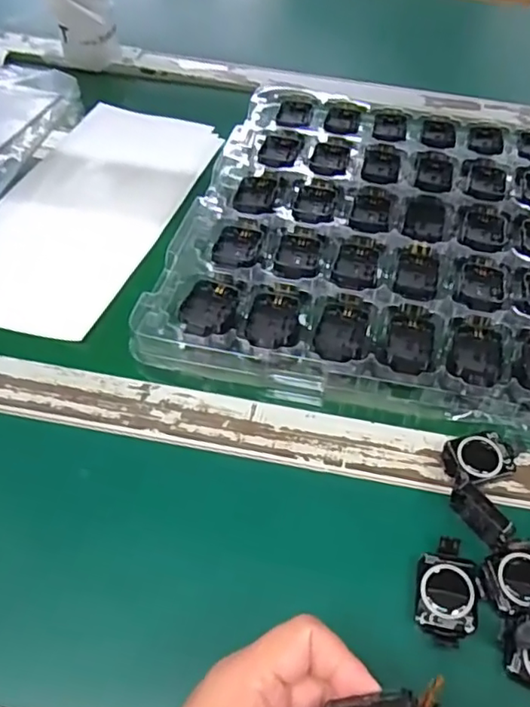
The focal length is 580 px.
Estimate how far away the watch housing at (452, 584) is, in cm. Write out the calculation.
Opposite edges: (448, 536), (445, 644)
Actual size ≈ 5.8 cm
Apparent size = √((448 − 445)² + (644 − 536)²) = 108 px
Depth = focal length × actual size / apparent size = 580 × 5.8 / 108 = 31.1 cm
